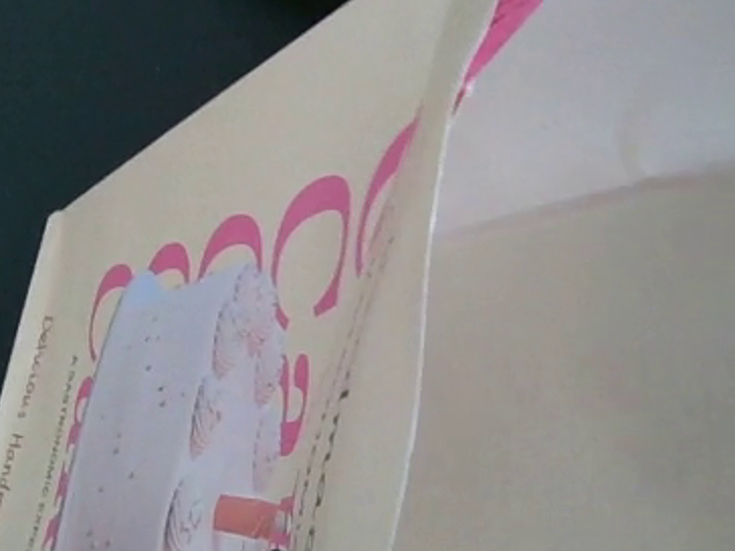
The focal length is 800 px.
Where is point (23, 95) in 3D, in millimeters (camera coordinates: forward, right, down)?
(369, -164, -86)

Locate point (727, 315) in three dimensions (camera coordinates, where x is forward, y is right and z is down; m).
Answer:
(0.294, 0.127, 0.015)

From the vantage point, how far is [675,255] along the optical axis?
0.298 m

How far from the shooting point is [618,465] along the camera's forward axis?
0.276 meters

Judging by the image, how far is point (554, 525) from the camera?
0.266 m

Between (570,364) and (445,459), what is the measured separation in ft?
0.184

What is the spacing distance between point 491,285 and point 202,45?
7.75 inches

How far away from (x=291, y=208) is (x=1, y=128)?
28.1cm

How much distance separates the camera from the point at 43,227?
14.00 inches

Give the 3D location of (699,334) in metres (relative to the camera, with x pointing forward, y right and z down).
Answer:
(0.292, 0.117, 0.021)

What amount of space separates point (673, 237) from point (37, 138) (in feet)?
0.914

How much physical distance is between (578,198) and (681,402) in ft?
0.263

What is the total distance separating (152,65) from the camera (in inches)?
15.12

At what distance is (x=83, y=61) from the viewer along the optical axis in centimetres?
37.8

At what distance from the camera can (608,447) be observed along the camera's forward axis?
27.7 cm

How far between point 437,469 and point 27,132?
0.246 metres

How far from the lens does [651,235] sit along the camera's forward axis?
29.8cm

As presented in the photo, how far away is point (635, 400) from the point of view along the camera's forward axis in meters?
0.284
